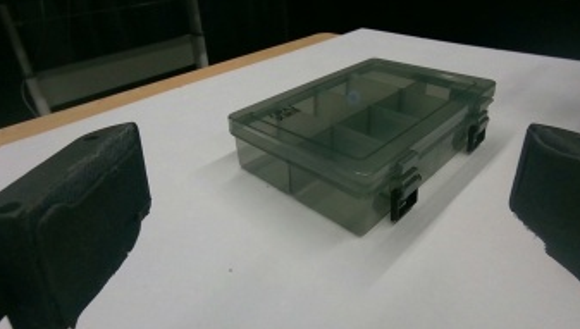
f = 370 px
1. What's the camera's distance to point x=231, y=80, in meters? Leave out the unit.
0.498
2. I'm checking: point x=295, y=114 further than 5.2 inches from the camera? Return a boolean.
true
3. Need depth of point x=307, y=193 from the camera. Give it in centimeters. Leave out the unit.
26.0
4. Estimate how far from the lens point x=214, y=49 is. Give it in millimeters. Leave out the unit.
1969
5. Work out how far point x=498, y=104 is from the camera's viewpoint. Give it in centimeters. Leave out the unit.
40.2
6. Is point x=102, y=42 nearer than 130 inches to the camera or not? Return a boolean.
true
